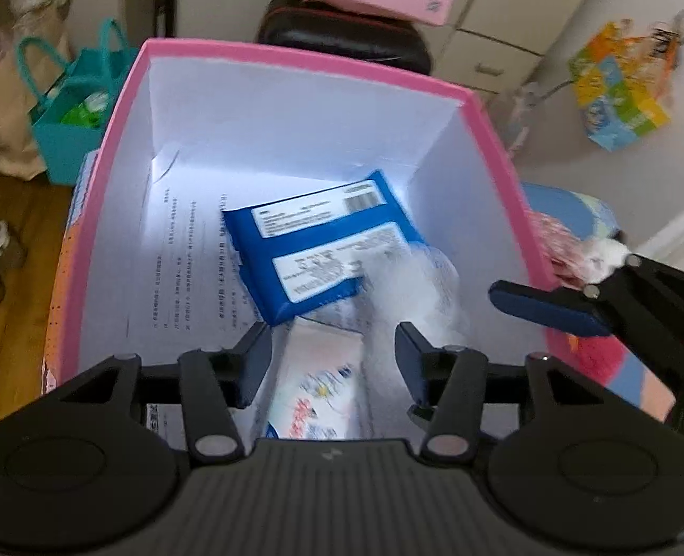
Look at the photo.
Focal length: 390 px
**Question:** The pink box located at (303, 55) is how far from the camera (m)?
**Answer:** 0.191 m from the camera.

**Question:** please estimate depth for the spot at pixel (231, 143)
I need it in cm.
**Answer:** 24.4 cm, roughly.

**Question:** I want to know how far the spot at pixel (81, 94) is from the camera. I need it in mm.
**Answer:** Roughly 659 mm.

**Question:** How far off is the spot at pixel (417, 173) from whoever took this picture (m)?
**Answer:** It's 0.290 m away.

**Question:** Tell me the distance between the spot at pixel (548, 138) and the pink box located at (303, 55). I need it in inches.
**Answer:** About 42.7 in, straight-line.

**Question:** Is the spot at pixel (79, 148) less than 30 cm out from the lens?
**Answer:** No.

